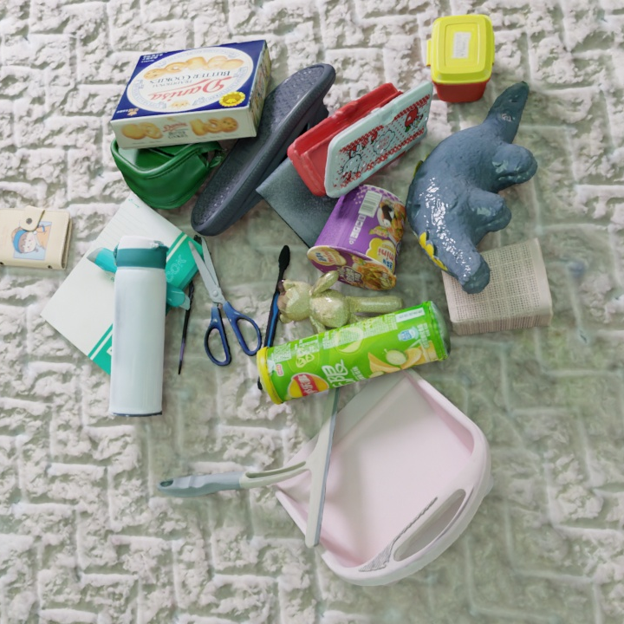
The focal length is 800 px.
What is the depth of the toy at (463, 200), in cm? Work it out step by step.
Edges: (523, 81), (443, 270)
True size ≈ 24.1 cm
Size in the image = sqrt((523 - 443)^2 + (270 - 81)^2) = 205 px
Depth = focal length * true size / size in the image = 800 * 24.1 / 205 = 94.0 cm
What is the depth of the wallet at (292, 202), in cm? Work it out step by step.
Edges: (269, 175), (323, 227)
True size ≈ 9.4 cm
Size in the image = sqrt((323 - 269)^2 + (227 - 175)^2) = 75 px
Depth = focal length * true size / size in the image = 800 * 9.4 / 75 = 100.3 cm
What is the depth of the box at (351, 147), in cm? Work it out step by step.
Edges: (301, 179), (434, 88)
True size ≈ 19.2 cm
Size in the image = sqrt((434 - 301)^2 + (179 - 88)^2) = 161 px
Depth = focal length * true size / size in the image = 800 * 19.2 / 161 = 95.4 cm
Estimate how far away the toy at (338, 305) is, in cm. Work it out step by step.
Edges: (281, 320), (400, 298)
True size ≈ 15.0 cm
Size in the image = sqrt((400 - 281)^2 + (320 - 298)^2) = 121 px
Depth = focal length * true size / size in the image = 800 * 15.0 / 121 = 99.2 cm
